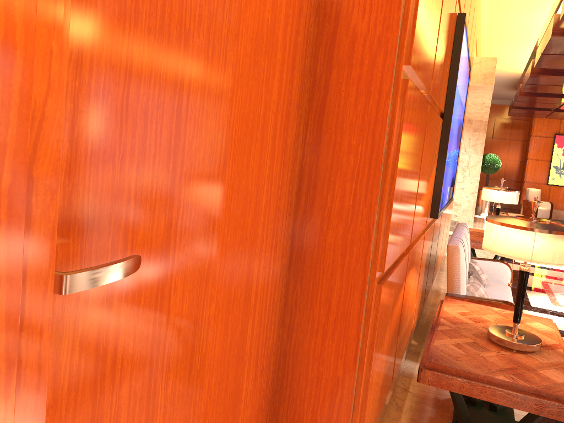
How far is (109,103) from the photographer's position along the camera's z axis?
0.93 meters

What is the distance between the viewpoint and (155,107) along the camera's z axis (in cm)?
105

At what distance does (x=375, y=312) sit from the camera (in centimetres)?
193

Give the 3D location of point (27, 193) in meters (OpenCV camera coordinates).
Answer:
(-0.19, 0.00, 0.37)

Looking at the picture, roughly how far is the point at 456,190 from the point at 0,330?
548 inches

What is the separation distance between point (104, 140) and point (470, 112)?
11.5 m

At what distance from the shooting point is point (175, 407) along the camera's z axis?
130 cm

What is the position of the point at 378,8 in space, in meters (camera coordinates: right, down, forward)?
(0.35, -0.67, 1.79)

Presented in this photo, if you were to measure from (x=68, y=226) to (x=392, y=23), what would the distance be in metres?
1.37

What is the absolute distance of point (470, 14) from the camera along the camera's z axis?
15.8ft

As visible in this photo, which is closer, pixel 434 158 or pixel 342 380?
pixel 342 380

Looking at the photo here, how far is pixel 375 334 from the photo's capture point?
76.1 inches

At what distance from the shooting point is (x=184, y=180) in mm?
1197

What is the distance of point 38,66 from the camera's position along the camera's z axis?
0.36 metres

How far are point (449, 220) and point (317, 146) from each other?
17.4 ft

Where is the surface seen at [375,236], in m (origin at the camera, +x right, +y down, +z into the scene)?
(0.36, 0.17, 1.87)

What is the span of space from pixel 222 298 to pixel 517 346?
181 cm

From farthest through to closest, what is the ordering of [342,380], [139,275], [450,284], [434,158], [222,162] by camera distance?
[450,284]
[434,158]
[342,380]
[222,162]
[139,275]

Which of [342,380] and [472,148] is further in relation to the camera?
[472,148]

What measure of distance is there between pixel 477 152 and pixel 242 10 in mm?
12933

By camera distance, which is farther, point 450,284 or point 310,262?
point 450,284

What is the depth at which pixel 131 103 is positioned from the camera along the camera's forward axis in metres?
0.98

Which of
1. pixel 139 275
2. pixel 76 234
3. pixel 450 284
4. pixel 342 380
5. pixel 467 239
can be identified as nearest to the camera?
pixel 76 234
